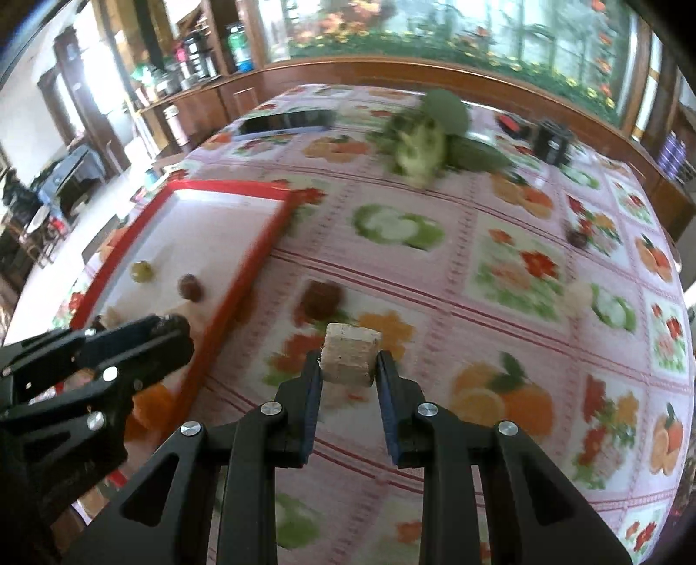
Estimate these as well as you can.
Which way, rightward or leftward in the camera's view, must the pale beige cube-shaped chunk at pixel column 349, row 352 be slid to knock into the orange fruit at pixel column 527, row 405?
Answer: Rightward.
Which border of the frame, right or left, lies furthest from the orange fruit at pixel column 527, row 405?
Answer: Left.
